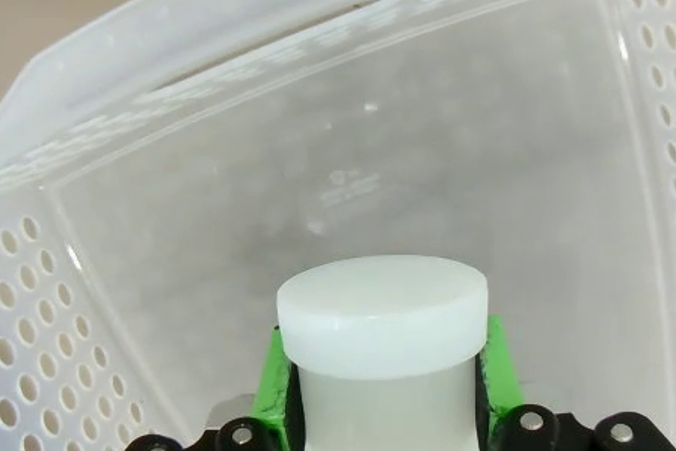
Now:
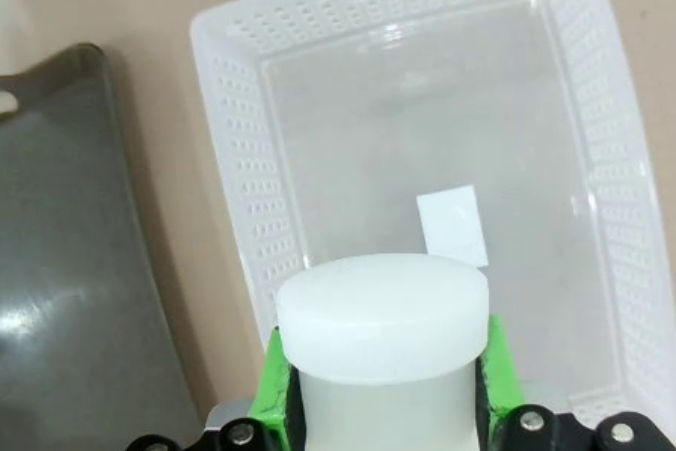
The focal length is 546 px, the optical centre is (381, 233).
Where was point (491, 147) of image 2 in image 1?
[504, 292]
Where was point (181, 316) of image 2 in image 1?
out of view
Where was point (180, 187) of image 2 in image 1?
out of view
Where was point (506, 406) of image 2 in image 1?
on the gripper
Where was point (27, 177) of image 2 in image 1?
out of view
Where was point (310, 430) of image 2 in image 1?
moved
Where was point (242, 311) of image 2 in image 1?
out of view
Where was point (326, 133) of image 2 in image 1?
[192, 306]
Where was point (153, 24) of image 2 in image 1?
out of view
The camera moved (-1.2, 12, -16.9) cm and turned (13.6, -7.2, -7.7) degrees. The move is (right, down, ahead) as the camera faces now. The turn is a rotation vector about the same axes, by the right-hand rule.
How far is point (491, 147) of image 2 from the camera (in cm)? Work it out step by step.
Same point in image 1: (504, 292)
Lens distortion: small
Without the rotation = (504, 292) rotated by (-13.6, 7.2, 7.7) degrees = (569, 457)
Disparity in y = 457 - 147 = 310 px
Pixels from centre = 457 - 233 = 224 px
Depth = (focal length * move down - pixels from centre * move ahead) / disparity = (546 * 12 - 224 * (-16.9)) / 310 = (6552 - (-3785.6)) / 310 = 10337.6 / 310 = 33.3 cm
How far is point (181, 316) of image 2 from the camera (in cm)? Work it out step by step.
Same point in image 1: out of view, so can't triangulate
Estimated depth ~ 35.7 cm
